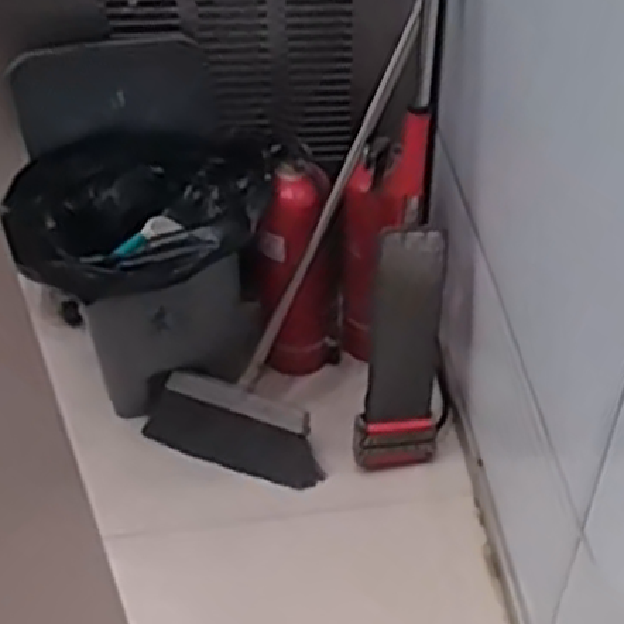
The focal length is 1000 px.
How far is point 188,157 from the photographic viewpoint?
161.0 cm

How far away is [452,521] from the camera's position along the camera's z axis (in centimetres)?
157.7

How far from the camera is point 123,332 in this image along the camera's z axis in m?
1.631

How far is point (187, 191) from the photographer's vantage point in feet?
5.364

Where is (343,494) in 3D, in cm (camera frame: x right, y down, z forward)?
(5.2, 30.2, 163.4)

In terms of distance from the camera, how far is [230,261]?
162.9cm

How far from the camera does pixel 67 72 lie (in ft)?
5.270

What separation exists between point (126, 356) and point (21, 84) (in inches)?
16.93

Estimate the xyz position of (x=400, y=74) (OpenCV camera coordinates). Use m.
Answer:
(0.132, -0.344, 1.505)

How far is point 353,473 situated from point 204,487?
0.811ft

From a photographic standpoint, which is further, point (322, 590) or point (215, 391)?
point (215, 391)

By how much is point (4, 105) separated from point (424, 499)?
3.048ft

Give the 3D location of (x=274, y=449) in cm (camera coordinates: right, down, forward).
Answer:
(-6.2, 23.0, 167.2)

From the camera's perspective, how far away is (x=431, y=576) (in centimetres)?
154.3

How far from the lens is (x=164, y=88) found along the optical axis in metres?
1.655

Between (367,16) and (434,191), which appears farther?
(434,191)

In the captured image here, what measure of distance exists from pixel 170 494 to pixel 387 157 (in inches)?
25.55

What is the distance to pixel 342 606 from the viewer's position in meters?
1.550

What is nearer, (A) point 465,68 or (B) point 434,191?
(A) point 465,68

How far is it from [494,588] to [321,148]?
29.95 inches

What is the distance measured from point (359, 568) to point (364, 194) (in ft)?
1.938
